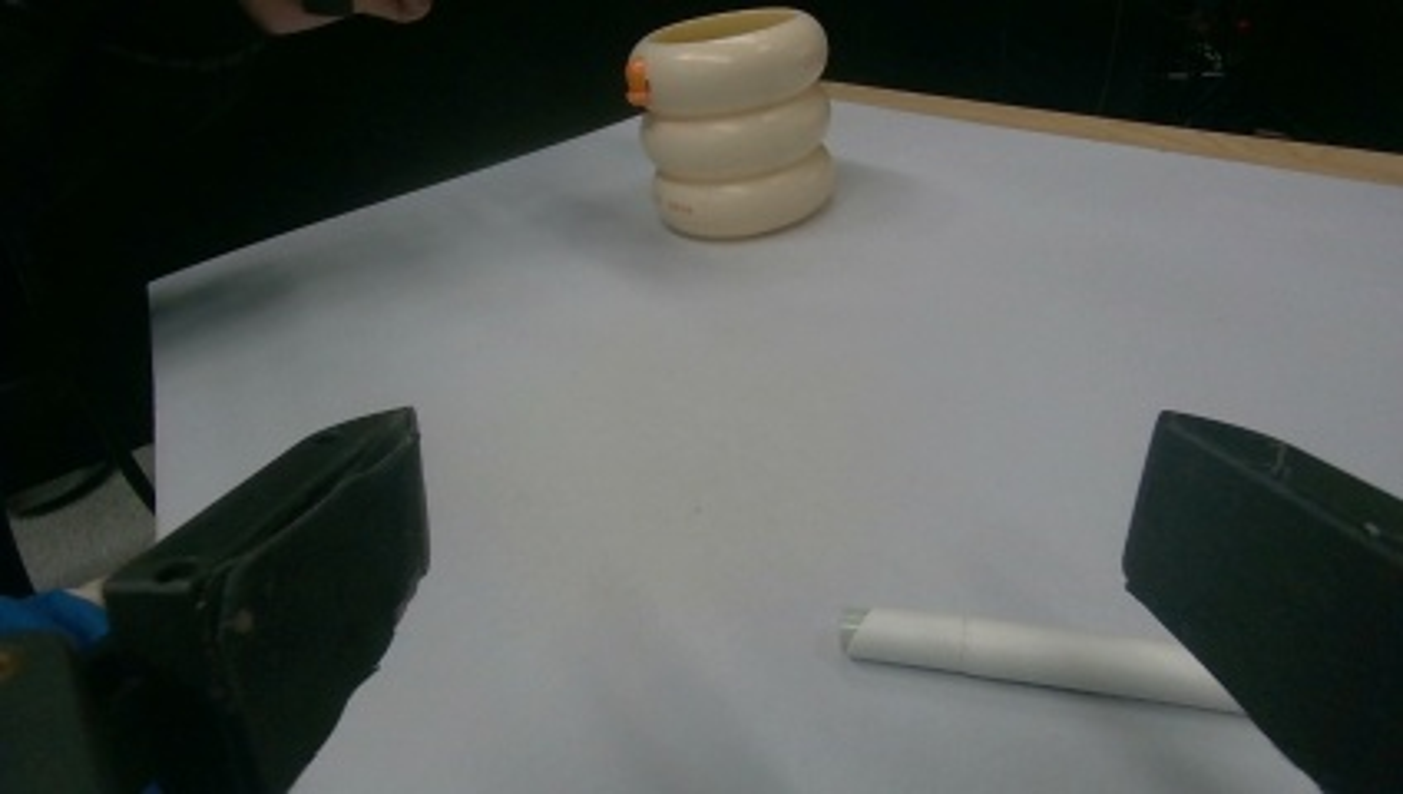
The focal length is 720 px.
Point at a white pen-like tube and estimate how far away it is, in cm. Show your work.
Pixel: (991, 650)
Edge pixels: (1038, 682), (1046, 629)
Apparent size = √((1046 − 1038)² + (682 − 629)²) = 54 px
Actual size ≈ 1.2 cm
Depth = focal length × actual size / apparent size = 720 × 1.2 / 54 = 16.0 cm
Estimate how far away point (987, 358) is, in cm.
26.6
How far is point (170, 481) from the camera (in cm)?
28.8
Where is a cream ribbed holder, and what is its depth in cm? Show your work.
Pixel: (723, 71)
Edge pixels: (642, 138), (829, 111)
Apparent size = √((829 − 642)² + (138 − 111)²) = 189 px
Actual size ≈ 9.6 cm
Depth = focal length × actual size / apparent size = 720 × 9.6 / 189 = 36.6 cm
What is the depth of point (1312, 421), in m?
0.21
